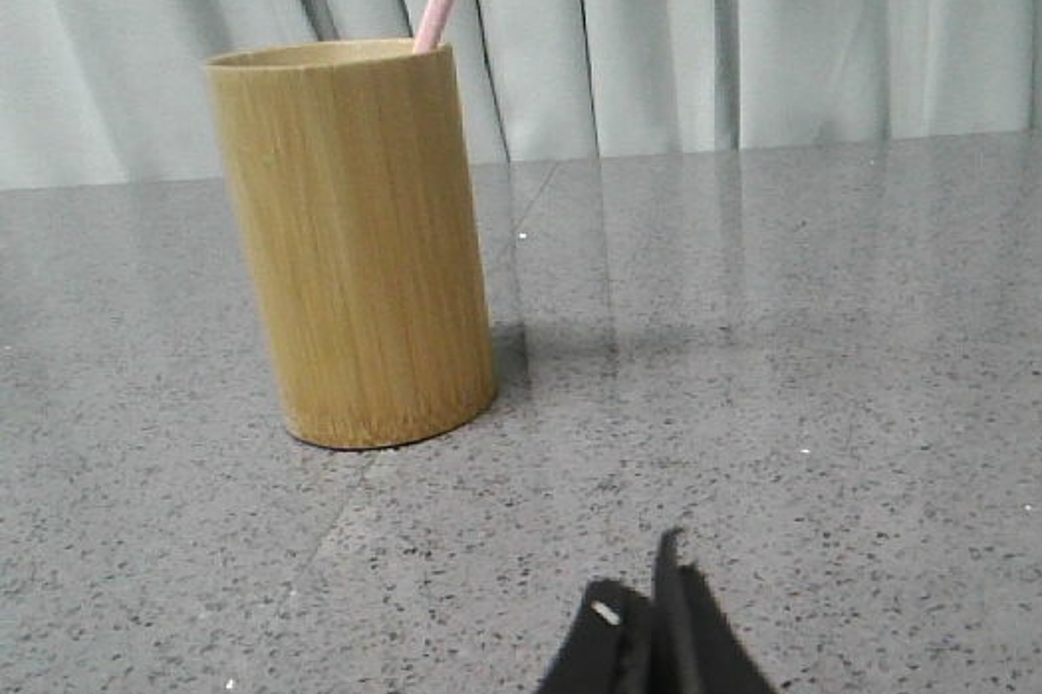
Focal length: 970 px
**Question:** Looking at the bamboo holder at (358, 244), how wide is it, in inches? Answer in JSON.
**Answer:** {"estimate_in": 3.0}

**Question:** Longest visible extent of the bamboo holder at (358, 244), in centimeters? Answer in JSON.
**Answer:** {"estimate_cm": 14.9}

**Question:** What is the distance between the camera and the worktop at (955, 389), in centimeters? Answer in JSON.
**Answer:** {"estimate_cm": 35.6}

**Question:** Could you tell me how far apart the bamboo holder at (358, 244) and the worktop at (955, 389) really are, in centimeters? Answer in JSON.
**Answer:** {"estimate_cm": 21.5}

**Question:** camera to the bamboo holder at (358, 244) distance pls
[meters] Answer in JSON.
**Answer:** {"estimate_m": 0.316}

